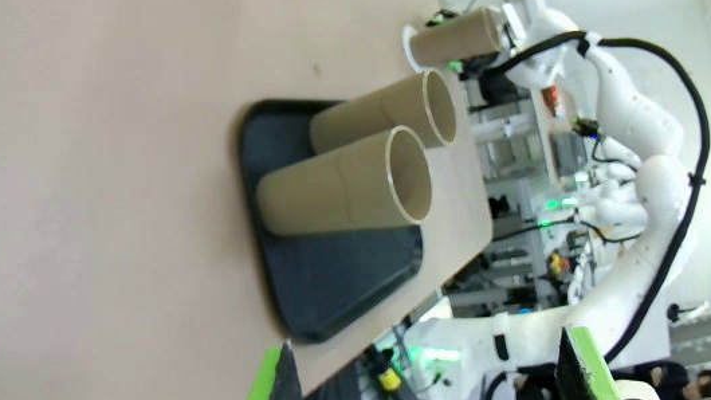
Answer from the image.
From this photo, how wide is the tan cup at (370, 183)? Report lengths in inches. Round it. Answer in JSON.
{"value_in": 3}
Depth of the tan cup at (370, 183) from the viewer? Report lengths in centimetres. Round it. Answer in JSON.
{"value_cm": 39}
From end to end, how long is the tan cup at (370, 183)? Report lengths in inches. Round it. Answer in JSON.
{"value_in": 7}
